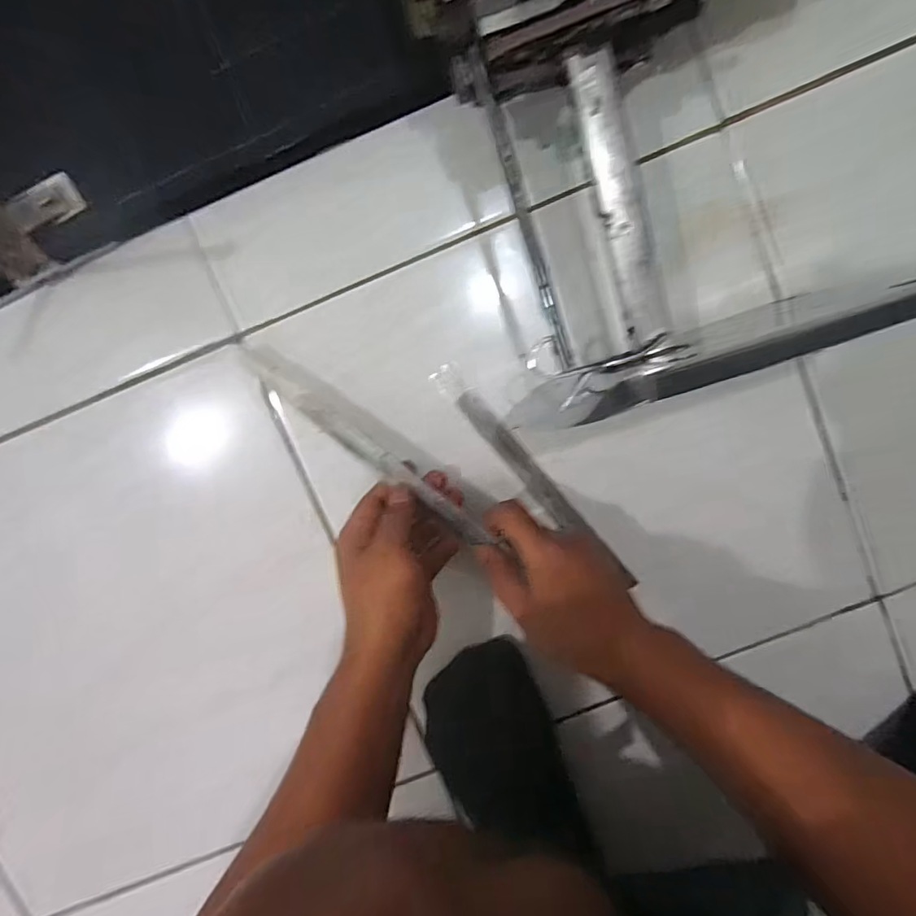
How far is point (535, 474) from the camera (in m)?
0.43
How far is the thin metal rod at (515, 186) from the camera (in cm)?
31.3
